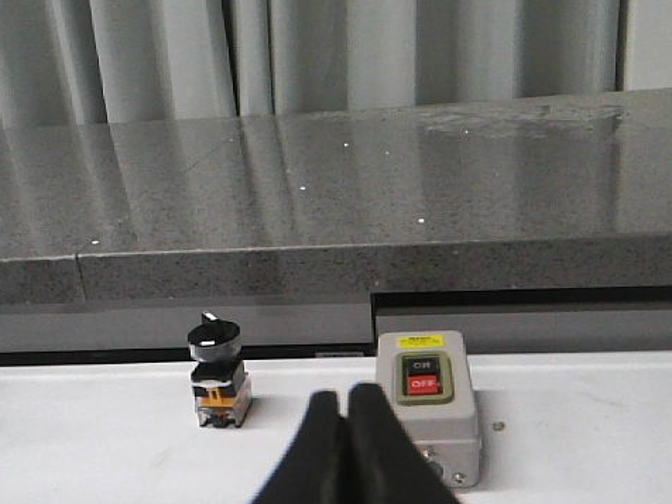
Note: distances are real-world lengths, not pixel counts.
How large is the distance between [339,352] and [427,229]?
0.398 feet

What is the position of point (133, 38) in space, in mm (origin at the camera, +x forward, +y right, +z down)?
(1134, -328, -345)

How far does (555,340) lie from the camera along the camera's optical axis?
53.1 cm

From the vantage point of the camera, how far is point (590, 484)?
39.2cm

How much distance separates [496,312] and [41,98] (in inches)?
38.61

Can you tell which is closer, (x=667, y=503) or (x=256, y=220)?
(x=667, y=503)

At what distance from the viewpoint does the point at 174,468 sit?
438 mm

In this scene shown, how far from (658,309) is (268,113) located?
760 mm

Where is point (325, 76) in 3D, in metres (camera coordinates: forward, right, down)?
(1.155, -0.018, -0.291)

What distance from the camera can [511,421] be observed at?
0.453 metres

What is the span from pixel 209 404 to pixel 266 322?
99mm

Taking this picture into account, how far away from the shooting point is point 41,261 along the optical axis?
536mm

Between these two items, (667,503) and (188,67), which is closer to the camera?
(667,503)

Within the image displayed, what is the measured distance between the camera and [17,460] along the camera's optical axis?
18.01 inches

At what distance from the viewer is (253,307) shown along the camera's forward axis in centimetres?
54.3

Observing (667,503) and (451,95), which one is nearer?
(667,503)

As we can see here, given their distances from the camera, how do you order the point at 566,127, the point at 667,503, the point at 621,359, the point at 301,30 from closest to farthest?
1. the point at 667,503
2. the point at 621,359
3. the point at 566,127
4. the point at 301,30

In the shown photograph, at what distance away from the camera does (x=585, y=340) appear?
1.734 ft

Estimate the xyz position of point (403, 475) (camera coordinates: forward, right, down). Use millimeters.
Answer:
(84, 8, 27)

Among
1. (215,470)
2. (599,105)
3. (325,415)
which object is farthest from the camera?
(599,105)

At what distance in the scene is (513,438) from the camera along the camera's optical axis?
43.6cm

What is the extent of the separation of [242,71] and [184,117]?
129mm

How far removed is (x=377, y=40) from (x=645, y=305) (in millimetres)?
734
